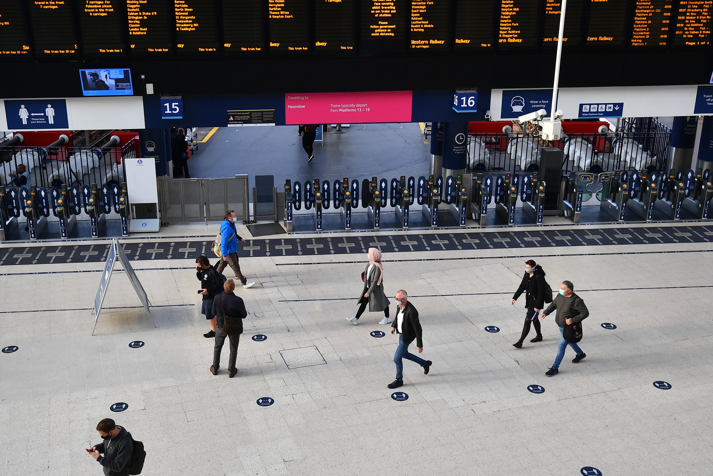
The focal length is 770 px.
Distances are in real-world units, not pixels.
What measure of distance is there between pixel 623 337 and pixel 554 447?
3.50m

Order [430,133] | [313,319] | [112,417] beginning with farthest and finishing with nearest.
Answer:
1. [430,133]
2. [313,319]
3. [112,417]

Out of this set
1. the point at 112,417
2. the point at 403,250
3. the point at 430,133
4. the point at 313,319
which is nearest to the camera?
the point at 112,417

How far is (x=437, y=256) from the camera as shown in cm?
1573

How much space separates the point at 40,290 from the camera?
44.8 feet

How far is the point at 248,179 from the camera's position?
1891 cm

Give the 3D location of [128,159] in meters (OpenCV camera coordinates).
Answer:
(-4.96, -1.70, 16.50)

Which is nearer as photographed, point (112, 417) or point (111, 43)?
point (112, 417)

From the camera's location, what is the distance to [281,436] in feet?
30.8

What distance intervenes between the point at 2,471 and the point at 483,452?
559 centimetres

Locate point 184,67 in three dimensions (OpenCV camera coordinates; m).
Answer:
(-3.46, -3.44, 15.39)

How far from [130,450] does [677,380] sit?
7.57 m

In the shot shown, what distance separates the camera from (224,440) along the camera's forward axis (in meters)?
9.27

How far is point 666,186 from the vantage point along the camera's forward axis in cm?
1838

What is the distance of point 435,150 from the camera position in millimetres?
19189

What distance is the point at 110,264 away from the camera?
39.9ft

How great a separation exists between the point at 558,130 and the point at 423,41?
13.9 feet

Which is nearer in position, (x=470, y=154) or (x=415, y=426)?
(x=415, y=426)

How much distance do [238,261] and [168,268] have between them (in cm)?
152

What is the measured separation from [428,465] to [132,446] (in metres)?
3.46

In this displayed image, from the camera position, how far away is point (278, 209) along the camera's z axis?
1752 centimetres

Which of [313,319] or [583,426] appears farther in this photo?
[313,319]

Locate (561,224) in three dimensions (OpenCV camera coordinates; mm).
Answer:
(4679, -313, 17882)
